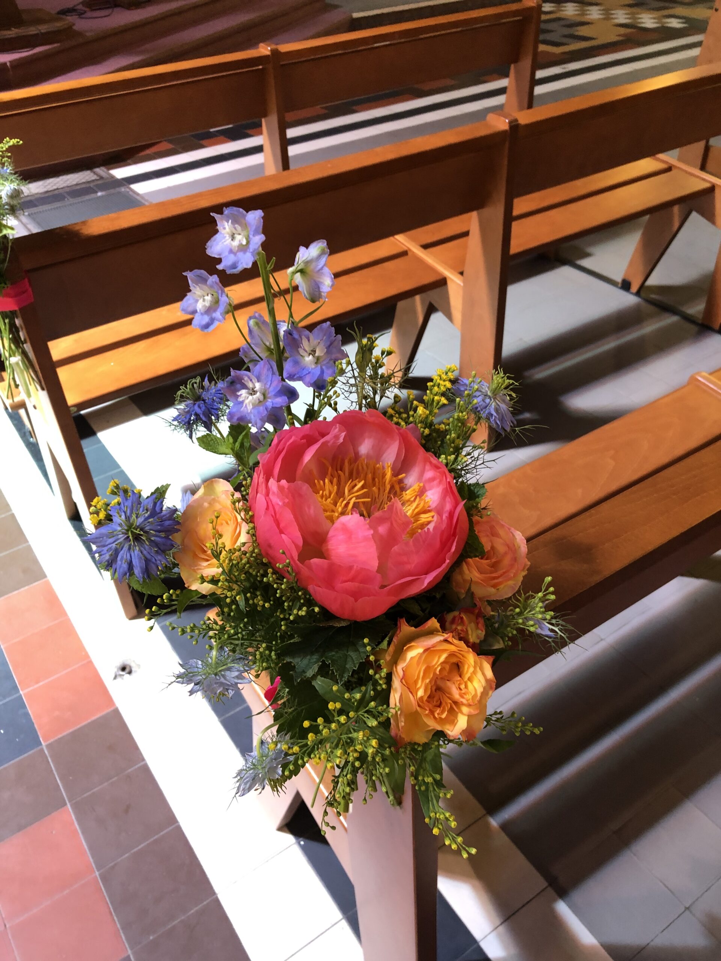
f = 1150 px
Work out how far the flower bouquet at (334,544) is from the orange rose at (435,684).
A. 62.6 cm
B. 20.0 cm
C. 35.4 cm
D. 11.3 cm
D

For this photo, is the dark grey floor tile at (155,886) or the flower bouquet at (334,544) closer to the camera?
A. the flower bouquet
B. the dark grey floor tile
A

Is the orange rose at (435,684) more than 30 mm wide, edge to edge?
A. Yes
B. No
A

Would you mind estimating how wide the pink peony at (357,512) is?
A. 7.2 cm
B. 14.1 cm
B

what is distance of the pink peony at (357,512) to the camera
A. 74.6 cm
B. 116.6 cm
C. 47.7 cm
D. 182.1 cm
A

